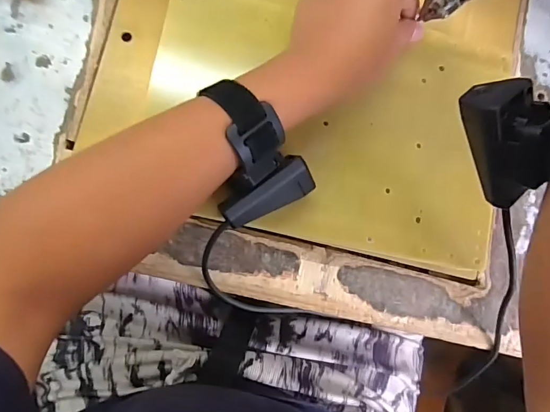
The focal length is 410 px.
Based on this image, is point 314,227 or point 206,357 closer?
point 314,227

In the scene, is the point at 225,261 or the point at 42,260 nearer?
the point at 42,260

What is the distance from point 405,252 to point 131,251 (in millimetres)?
214

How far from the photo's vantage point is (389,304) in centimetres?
35.8

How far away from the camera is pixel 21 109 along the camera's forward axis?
32.8 centimetres

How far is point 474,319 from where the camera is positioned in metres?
0.369

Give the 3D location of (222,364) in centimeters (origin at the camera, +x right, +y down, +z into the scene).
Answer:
(-5.3, 15.9, 40.6)

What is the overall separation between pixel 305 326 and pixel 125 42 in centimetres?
34.4

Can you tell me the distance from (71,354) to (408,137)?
15.00 inches

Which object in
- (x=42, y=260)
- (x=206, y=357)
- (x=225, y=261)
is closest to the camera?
(x=42, y=260)

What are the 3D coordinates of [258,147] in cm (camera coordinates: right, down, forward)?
(-1.1, -3.6, 25.5)

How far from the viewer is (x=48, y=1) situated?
34.1 centimetres

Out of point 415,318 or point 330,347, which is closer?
point 415,318

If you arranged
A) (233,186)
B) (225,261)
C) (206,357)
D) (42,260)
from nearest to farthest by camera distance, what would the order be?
(42,260), (233,186), (225,261), (206,357)

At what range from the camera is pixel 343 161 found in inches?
13.16

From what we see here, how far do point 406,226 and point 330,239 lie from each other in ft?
0.216

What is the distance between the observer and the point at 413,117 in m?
0.347

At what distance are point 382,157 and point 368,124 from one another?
31mm

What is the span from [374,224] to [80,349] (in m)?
0.310

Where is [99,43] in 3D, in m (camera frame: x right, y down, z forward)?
(-0.148, -0.138, 0.345)

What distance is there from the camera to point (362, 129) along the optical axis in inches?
13.37

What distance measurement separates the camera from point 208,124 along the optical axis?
9.77 inches

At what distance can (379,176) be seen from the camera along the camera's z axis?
0.337 meters
